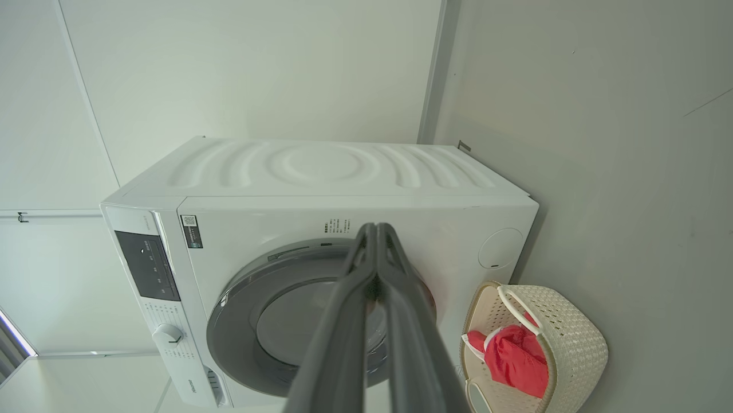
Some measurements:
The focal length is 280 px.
The distance between the lens and the surface at 81,16 is 62.7 cm.
Measured point to point, the surface at 340,42 and the surface at 81,16 are 62.3 cm apart.
The distance from the surface at 172,51 to the surface at 212,76 is 10.1 cm.
The segment joining the surface at 268,32 and the surface at 357,99 has a length of 27.9 cm.
